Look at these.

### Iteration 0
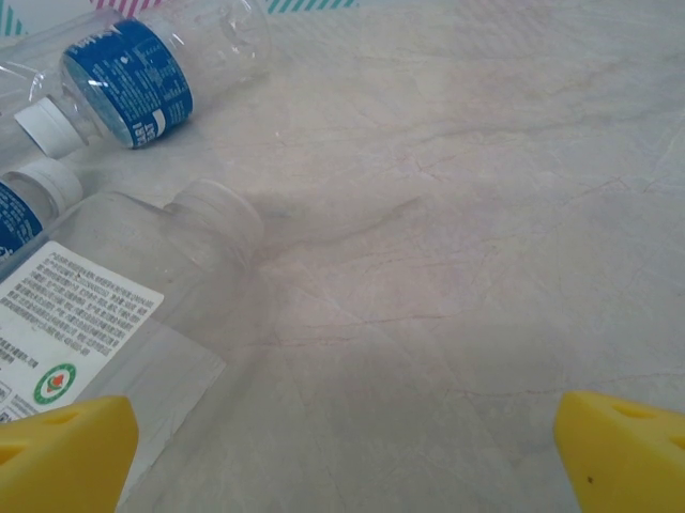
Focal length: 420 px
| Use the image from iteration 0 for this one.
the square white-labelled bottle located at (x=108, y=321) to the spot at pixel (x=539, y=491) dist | 15 cm |

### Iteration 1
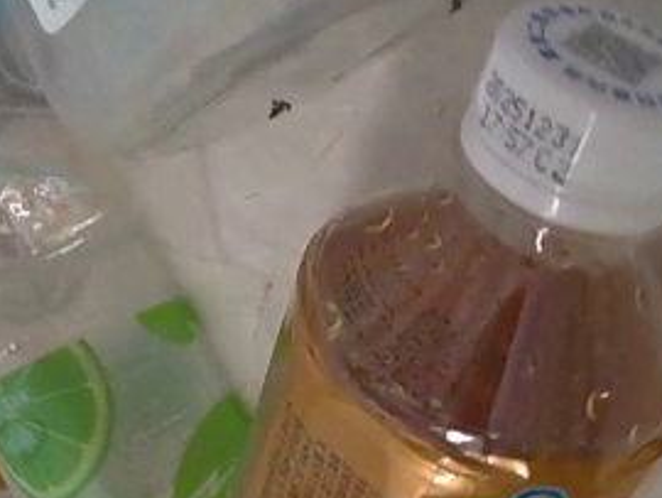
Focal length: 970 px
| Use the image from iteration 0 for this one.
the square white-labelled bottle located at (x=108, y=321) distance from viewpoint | 13 cm |

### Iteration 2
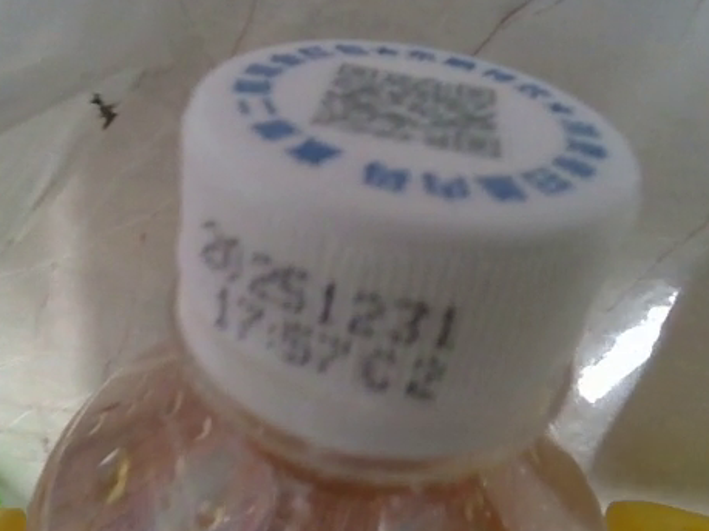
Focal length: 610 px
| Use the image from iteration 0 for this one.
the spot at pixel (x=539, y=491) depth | 13 cm |
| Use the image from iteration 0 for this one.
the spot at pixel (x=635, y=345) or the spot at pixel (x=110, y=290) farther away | the spot at pixel (x=635, y=345) |
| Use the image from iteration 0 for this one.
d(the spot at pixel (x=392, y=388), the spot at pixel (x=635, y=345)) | 9 cm |
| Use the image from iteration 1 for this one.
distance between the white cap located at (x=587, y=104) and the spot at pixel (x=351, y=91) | 10 cm |
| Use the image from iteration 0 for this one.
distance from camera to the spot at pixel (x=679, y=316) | 16 cm |
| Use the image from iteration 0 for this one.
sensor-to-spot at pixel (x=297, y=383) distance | 17 cm |
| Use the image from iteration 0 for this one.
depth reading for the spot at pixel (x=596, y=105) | 25 cm |
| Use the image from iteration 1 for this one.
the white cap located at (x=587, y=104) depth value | 11 cm |
